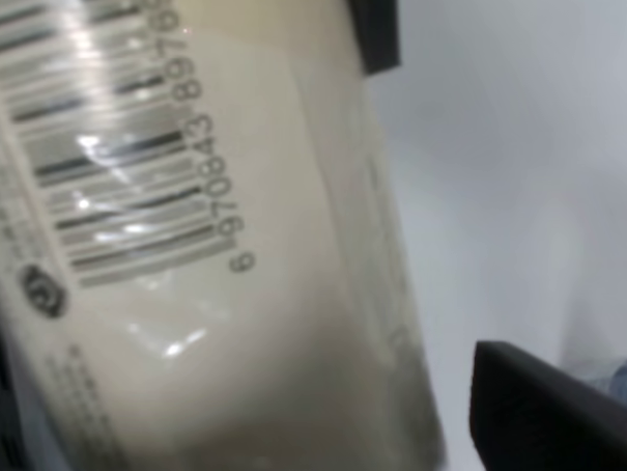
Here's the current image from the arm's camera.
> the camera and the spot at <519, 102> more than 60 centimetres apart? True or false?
false
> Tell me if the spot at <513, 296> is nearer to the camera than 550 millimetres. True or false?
true
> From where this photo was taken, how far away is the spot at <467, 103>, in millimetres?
377 millimetres
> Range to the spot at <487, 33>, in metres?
0.382 metres
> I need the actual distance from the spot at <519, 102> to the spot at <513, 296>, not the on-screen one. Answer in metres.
0.113 metres
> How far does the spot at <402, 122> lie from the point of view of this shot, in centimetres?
38.2 centimetres
